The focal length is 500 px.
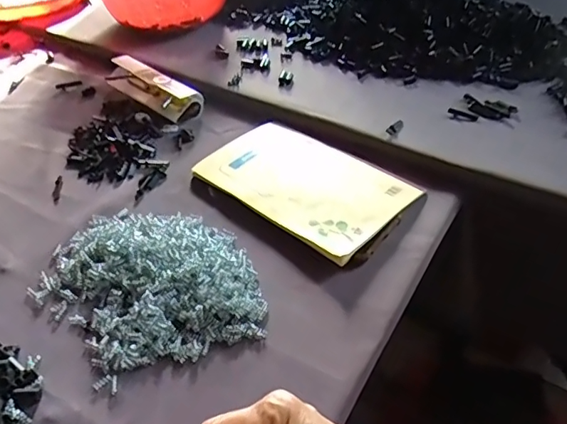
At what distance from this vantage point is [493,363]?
77.0 cm

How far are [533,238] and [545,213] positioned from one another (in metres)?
0.04

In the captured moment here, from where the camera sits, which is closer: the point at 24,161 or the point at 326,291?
the point at 326,291

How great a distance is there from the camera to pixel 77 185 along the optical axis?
0.55 meters

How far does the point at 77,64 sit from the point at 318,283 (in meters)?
0.56

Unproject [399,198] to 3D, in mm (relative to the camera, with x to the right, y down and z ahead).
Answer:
(117, -14, 502)

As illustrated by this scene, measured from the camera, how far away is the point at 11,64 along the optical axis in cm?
76.8

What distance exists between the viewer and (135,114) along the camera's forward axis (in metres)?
0.64

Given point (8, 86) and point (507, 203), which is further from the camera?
point (8, 86)

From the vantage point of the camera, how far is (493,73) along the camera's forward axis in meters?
0.67

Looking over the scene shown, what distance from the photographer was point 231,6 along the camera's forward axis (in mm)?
837

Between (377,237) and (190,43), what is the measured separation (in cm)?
48.3

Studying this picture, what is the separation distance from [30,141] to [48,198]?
0.12 m

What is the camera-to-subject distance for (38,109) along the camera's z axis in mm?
663

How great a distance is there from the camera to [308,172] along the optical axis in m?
0.53

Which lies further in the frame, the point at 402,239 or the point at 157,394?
the point at 402,239

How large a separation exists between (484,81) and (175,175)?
0.42 meters

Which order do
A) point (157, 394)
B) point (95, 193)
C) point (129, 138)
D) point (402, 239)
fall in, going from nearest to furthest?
point (157, 394) < point (402, 239) < point (95, 193) < point (129, 138)

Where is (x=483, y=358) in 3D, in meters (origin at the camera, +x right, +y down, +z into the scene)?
(0.311, 0.229, 0.777)

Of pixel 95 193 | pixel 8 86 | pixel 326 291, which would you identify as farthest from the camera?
pixel 8 86

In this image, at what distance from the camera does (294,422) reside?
0.881 feet

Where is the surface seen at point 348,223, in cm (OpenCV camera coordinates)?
(6.2, 1.0, 47.1)

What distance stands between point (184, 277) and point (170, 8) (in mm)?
485
